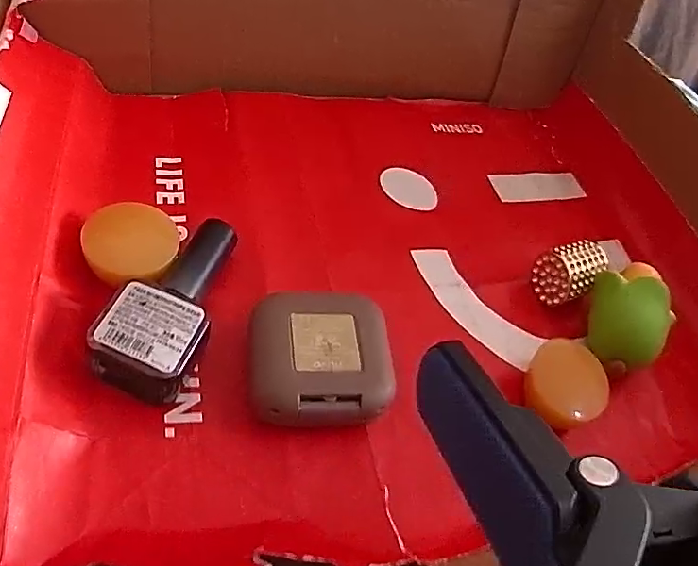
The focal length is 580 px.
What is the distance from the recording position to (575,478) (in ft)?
0.27

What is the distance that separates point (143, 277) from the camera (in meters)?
0.20

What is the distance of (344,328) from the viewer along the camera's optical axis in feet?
0.66

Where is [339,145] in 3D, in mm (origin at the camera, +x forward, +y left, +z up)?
(300, 4, 71)

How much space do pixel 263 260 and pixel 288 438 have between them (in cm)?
7.8

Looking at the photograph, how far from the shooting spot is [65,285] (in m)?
0.19

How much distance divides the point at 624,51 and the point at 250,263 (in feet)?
0.88

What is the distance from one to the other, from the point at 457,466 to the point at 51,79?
0.24 meters

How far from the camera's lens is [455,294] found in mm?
252

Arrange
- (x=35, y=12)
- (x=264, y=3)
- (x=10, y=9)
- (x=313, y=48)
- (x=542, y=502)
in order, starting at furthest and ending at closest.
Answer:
(x=313, y=48) → (x=264, y=3) → (x=35, y=12) → (x=10, y=9) → (x=542, y=502)

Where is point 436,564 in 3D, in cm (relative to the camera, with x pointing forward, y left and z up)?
(15.6, -3.0, -8.2)

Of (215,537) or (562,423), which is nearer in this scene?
(215,537)

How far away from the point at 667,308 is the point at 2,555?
0.26 m

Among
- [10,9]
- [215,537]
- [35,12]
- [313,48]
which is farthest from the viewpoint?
[313,48]

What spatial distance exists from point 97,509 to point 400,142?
0.24 metres

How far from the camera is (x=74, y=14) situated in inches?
9.58

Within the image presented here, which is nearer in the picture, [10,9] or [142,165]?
[10,9]

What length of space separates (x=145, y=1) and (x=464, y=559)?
274 millimetres

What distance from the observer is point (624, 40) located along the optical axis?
1.038 ft

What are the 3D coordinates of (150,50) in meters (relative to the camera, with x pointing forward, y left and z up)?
(0.272, 0.100, 0.121)

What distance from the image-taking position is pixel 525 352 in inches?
9.55

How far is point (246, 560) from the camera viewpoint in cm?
14.9
